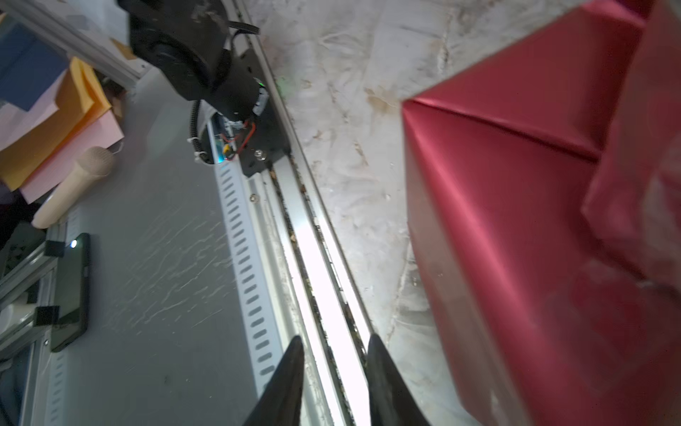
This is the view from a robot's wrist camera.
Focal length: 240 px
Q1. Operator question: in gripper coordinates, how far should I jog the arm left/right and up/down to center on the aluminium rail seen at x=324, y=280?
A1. Move 0.4 in left and 3.0 in down.

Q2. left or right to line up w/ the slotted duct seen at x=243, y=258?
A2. Confirmed: left.

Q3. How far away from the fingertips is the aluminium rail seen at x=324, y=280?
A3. The aluminium rail seen at x=324, y=280 is 5.5 in away.

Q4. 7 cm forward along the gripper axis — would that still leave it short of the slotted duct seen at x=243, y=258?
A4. Yes

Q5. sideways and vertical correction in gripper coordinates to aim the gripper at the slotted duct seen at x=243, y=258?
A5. Move 4.1 in left and 3.3 in down.

